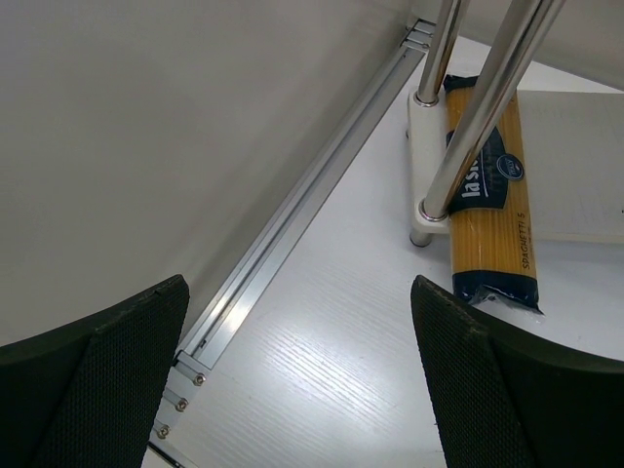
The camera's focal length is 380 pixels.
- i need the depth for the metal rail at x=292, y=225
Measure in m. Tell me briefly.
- The camera is 0.472m from the metal rail at x=292, y=225.
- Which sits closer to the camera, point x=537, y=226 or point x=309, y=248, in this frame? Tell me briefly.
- Point x=537, y=226 sits closer.
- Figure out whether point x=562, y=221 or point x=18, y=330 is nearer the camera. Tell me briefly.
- Point x=18, y=330, it seems.
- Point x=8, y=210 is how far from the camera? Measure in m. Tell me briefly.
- About 0.209m from the camera.
